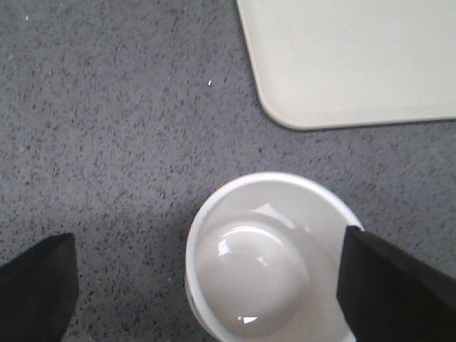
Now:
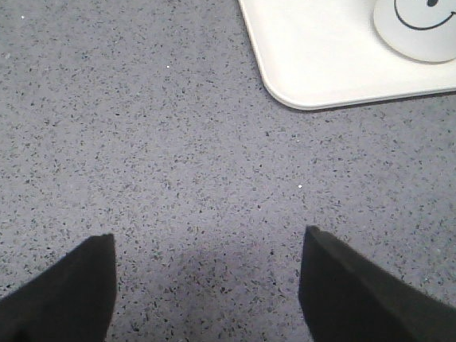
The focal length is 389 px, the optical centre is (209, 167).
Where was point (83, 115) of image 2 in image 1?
[83, 121]
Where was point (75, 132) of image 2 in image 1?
[75, 137]
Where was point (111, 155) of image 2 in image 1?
[108, 162]
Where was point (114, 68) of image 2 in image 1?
[115, 75]
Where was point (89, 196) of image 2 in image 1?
[87, 200]
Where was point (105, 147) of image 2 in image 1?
[104, 154]
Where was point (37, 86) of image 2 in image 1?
[40, 89]
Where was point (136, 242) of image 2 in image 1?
[130, 247]
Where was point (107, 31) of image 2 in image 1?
[110, 38]
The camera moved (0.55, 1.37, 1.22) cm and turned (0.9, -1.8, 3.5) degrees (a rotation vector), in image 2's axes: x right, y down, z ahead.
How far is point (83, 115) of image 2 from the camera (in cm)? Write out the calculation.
Same point in image 1: (83, 121)
Lens distortion: small
Without the rotation = (83, 121) rotated by (-0.9, 1.8, -3.5) degrees = (94, 135)
Disparity in y = 135 − 115 = 20 px
Pixels from centre = 135 − 167 = -32 px
Depth = (focal length × move down − pixels from centre × move ahead) / disparity = (389 × 1.37 − (-32) × 1.22) / 20 = (532.93 − (-39.04)) / 20 = 571.97 / 20 = 28.6 cm
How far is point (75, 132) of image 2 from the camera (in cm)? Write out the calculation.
Same point in image 1: (75, 137)
Lens distortion: small
Without the rotation = (75, 137) rotated by (-0.9, 1.8, -3.5) degrees = (87, 151)
Disparity in y = 151 − 132 = 19 px
Pixels from centre = 151 − 167 = -16 px
Depth = (focal length × move down − pixels from centre × move ahead) / disparity = (389 × 1.37 − (-16) × 1.22) / 19 = (532.93 − (-19.52)) / 19 = 552.45 / 19 = 29.1 cm
